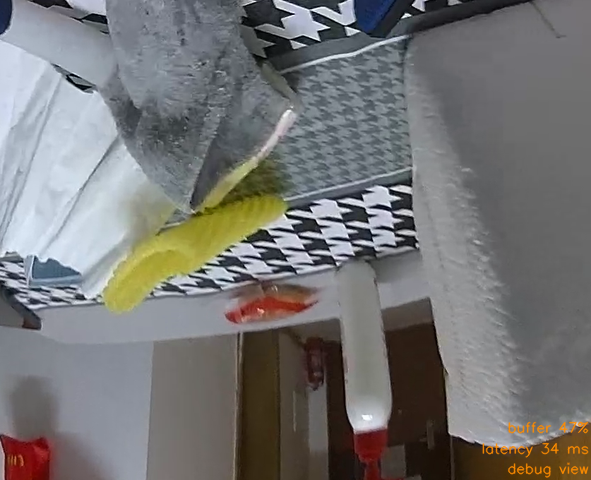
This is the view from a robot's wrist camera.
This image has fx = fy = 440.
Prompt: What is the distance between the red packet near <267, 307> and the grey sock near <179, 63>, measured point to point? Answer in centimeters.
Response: 30.6 cm

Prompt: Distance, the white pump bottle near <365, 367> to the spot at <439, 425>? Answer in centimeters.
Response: 360.5 cm

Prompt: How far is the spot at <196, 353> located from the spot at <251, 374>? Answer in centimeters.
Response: 113.4 cm

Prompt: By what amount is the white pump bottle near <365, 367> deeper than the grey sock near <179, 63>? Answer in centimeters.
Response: 21.6 cm

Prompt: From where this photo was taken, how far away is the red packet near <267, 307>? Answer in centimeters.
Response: 40.7 cm

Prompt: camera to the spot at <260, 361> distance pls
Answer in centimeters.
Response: 281.7 cm

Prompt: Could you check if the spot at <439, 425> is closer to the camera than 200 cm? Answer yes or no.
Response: no

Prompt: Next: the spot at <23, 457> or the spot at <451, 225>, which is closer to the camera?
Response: the spot at <451, 225>

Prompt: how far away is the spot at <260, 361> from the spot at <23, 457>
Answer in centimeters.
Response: 177.3 cm

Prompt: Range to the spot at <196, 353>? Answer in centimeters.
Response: 171.3 cm

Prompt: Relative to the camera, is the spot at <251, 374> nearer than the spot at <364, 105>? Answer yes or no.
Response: no

